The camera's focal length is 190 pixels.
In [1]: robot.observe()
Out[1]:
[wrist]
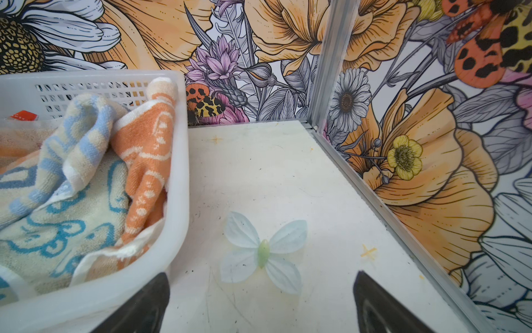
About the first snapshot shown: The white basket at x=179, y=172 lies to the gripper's left.
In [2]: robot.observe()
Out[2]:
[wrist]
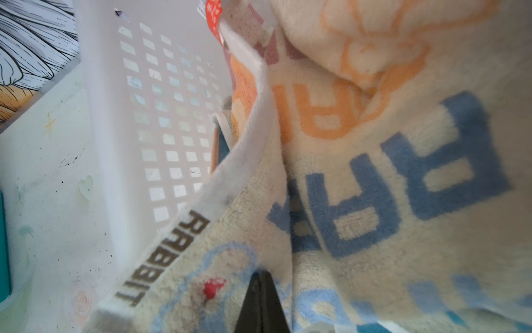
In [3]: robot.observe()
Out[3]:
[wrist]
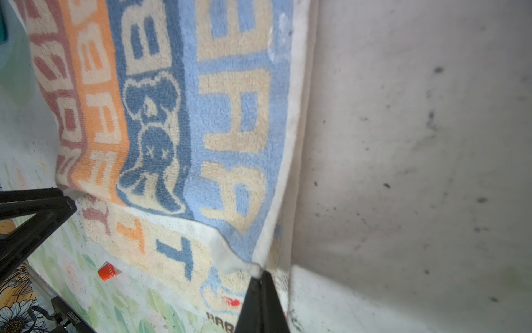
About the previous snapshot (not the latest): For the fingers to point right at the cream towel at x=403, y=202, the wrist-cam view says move up.
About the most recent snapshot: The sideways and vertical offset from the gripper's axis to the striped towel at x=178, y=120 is 0.04 meters to the left and 0.07 meters up.
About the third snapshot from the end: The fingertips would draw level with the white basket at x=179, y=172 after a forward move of 0.08 meters.
